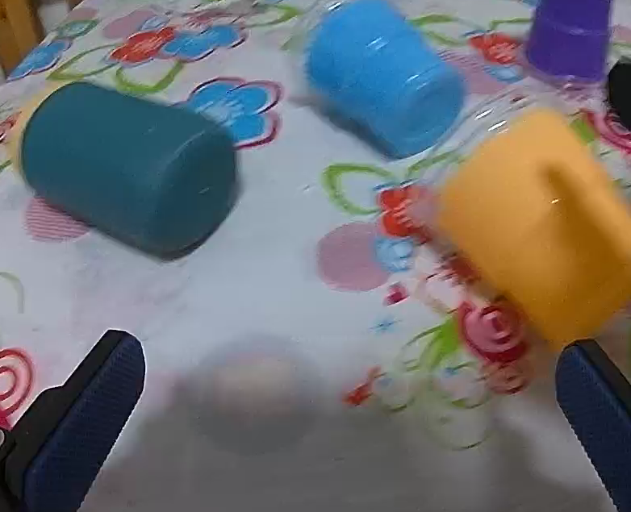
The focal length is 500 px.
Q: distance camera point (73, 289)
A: It's 20.5 centimeters away.
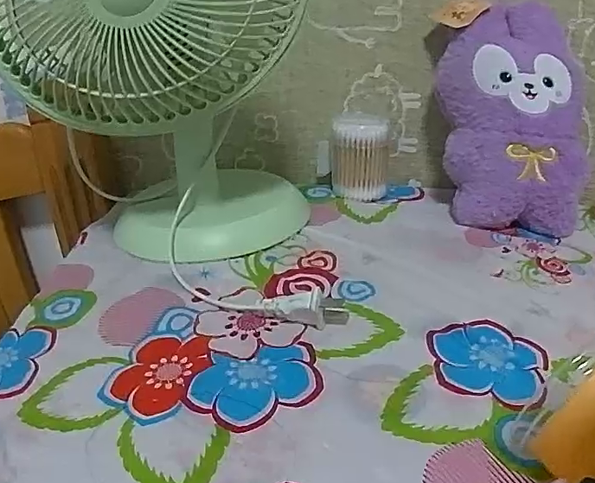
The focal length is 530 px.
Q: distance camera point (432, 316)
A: It's 33.4 centimeters away.
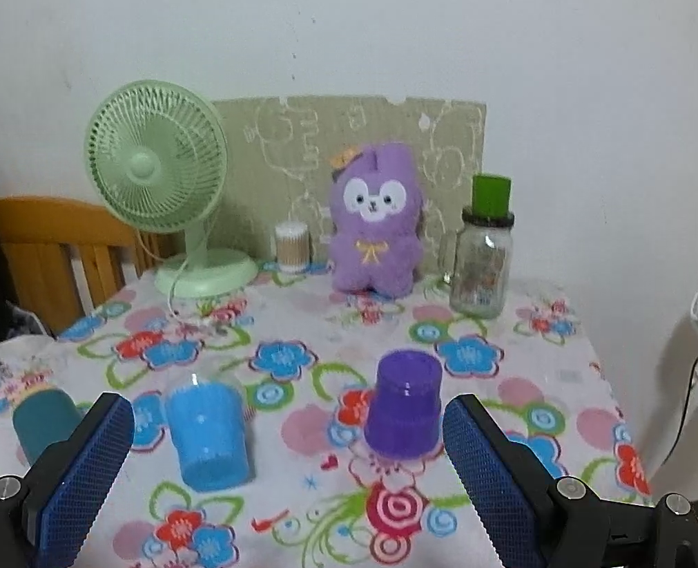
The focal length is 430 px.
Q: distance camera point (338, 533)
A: It's 27.3 centimeters away.
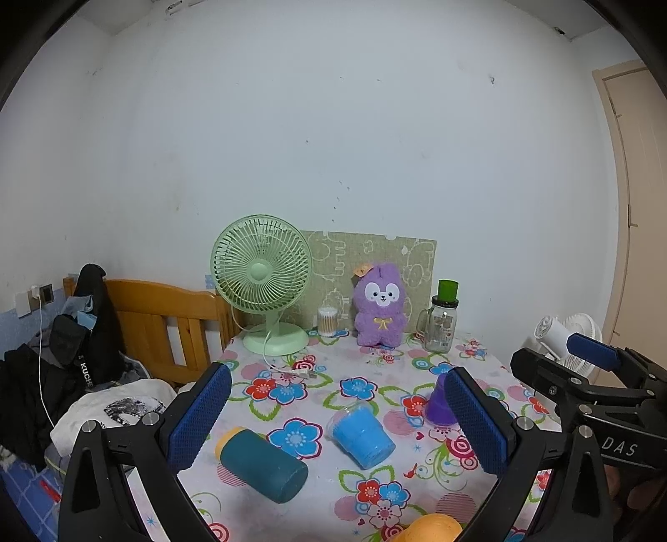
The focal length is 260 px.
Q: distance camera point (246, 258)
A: It's 49.2 centimeters away.
